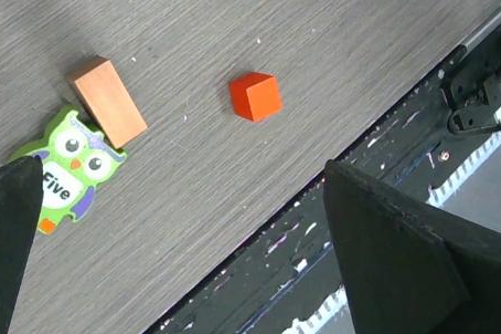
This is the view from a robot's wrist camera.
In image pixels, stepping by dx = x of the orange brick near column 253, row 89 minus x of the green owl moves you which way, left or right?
right
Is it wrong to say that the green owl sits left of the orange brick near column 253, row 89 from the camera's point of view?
no
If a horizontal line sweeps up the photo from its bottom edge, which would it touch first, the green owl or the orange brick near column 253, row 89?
the green owl
